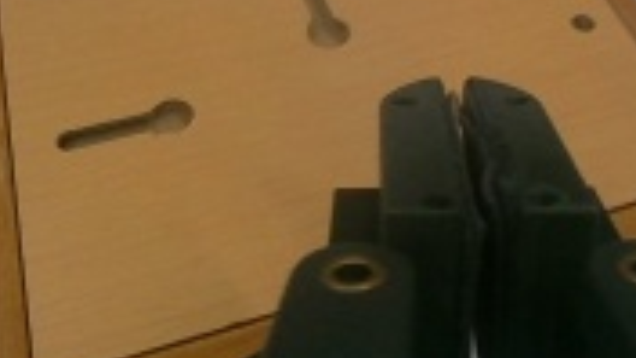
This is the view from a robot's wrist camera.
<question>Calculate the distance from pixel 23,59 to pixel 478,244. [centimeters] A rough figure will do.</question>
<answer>14 cm</answer>
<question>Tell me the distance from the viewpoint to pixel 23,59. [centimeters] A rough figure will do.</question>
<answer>19 cm</answer>
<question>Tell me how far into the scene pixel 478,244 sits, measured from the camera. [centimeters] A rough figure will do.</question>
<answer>8 cm</answer>
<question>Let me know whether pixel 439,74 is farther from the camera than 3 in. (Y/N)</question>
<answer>Y</answer>
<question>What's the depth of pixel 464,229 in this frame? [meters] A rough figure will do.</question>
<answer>0.08 m</answer>
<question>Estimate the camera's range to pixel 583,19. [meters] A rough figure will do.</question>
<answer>0.20 m</answer>
